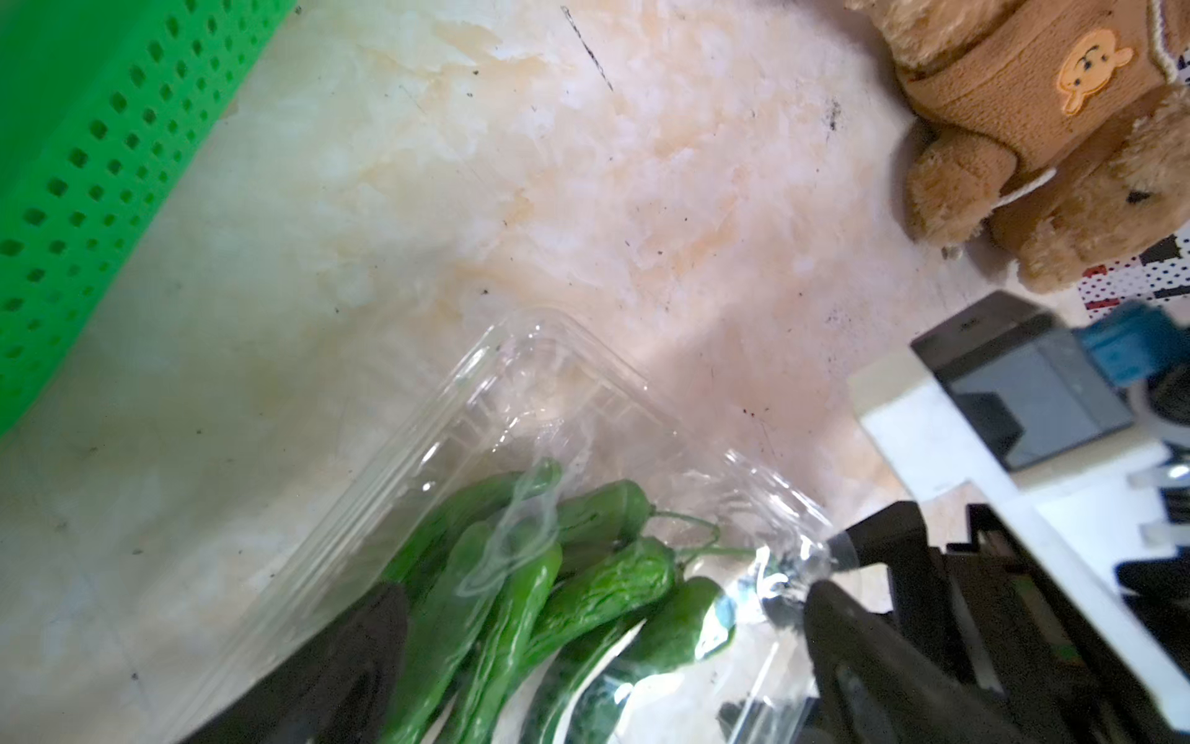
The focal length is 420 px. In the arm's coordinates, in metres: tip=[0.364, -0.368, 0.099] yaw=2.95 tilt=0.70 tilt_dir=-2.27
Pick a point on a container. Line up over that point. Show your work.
Container: pixel (539, 396)
Going straight down, the gripper lands at: (520, 525)
Offset right in the image: about 0.007 m
Offset up in the image: about 0.049 m
Image right, in the arm's axes = (cos(yaw), sin(yaw)) = (cos(2.95), sin(2.95)) = (-0.982, 0.190)
Image up, in the arm's axes = (-sin(yaw), cos(yaw)) = (-0.190, -0.982)
Move = offset right * image right + offset up * image up = 0.007 * (-0.982, 0.190) + 0.049 * (-0.190, -0.982) = (-0.016, -0.047) m
Goal = tip + move = (0.364, -0.368) + (-0.016, -0.047) = (0.348, -0.415) m
Length of the move = sqrt((-0.016)^2 + (-0.047)^2) = 0.050 m
Lined up before moving (within 0.02 m)? 0.050 >= 0.02, so no
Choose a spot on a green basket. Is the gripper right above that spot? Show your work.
Green basket: pixel (121, 75)
Going straight down, the gripper lands at: (520, 525)
Offset right in the image: about -0.109 m
Offset up in the image: about 0.115 m
Image right, in the arm's axes = (cos(yaw), sin(yaw)) = (cos(2.95), sin(2.95)) = (-0.982, 0.190)
Image up, in the arm's axes = (-sin(yaw), cos(yaw)) = (-0.190, -0.982)
Move = offset right * image right + offset up * image up = -0.109 * (-0.982, 0.190) + 0.115 * (-0.190, -0.982) = (0.085, -0.134) m
Goal = tip + move = (0.364, -0.368) + (0.085, -0.134) = (0.449, -0.502) m
Length of the move = sqrt(0.085^2 + (-0.134)^2) = 0.159 m
Lined up (within 0.02 m)? 0.159 >= 0.02, so no
